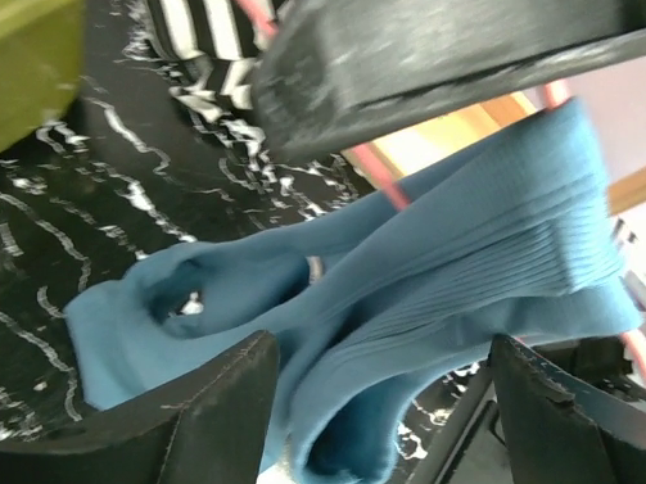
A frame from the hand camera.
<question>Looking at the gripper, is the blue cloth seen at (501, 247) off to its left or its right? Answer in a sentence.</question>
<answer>Relative to my fingers, the blue cloth seen at (501, 247) is on my right.</answer>
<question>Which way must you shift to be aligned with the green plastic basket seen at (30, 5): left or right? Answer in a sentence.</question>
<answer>Relative to the end effector, the green plastic basket seen at (30, 5) falls on the left.</answer>
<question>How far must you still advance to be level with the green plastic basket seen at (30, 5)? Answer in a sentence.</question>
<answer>Ignoring sideways offset, the green plastic basket seen at (30, 5) is ahead of the fingertips along the approach axis by 8.2 in.</answer>
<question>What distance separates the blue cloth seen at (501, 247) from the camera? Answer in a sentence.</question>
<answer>The camera is separated from the blue cloth seen at (501, 247) by 4.4 in.</answer>
